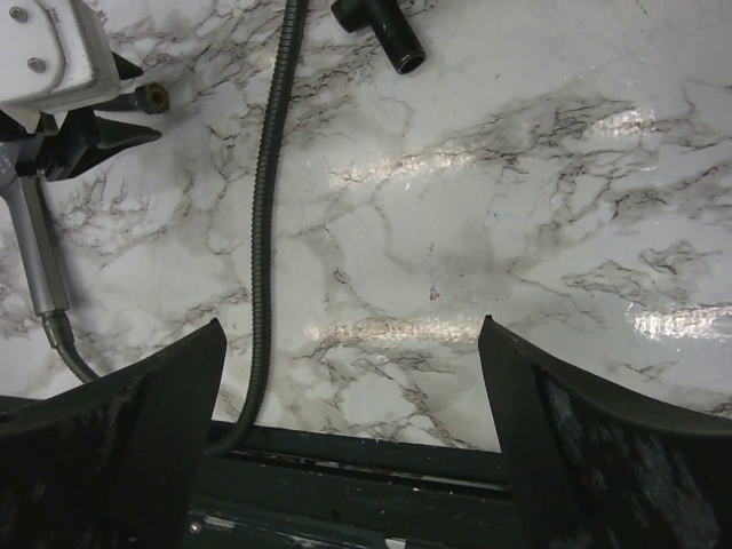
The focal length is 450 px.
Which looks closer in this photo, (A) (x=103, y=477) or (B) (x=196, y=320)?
(A) (x=103, y=477)

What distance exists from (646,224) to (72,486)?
0.884 ft

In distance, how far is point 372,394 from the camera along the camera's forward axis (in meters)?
0.328

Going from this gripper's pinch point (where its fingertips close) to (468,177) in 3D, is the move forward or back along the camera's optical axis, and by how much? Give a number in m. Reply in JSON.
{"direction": "forward", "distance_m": 0.127}

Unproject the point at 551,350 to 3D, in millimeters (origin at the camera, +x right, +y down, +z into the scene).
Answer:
(112, 45, 273)

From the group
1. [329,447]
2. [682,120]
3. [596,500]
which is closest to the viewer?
[596,500]

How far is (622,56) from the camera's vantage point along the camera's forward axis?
23.4 cm

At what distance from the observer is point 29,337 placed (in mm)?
492

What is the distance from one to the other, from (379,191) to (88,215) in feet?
0.971

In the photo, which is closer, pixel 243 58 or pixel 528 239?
pixel 528 239

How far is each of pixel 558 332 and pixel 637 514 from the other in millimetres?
218

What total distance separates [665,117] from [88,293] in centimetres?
48.8

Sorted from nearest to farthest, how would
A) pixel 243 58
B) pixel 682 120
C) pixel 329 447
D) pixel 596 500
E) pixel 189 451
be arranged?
1. pixel 596 500
2. pixel 189 451
3. pixel 682 120
4. pixel 243 58
5. pixel 329 447

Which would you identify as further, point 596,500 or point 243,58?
point 243,58

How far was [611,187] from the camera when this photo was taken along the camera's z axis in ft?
0.807

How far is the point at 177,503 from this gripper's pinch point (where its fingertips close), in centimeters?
6.8

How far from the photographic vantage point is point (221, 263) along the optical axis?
0.364 m

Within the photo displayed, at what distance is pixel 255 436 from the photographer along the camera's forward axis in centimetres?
38.6

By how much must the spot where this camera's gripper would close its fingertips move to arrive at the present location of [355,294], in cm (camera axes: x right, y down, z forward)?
(-0.4, -0.7, 17.1)

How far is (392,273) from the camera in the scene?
306mm

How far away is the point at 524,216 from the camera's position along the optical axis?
26.7 cm

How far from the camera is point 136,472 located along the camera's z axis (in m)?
0.093

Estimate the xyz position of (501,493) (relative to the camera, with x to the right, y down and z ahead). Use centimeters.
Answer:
(9.0, 14.8, 30.3)

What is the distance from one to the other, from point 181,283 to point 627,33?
0.360m

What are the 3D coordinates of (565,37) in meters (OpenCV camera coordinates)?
(0.107, -0.131, 0.243)

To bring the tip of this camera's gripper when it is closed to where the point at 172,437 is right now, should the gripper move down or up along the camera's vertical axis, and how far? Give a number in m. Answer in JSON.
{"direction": "down", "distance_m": 0.020}

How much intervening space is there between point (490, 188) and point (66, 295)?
40.2cm
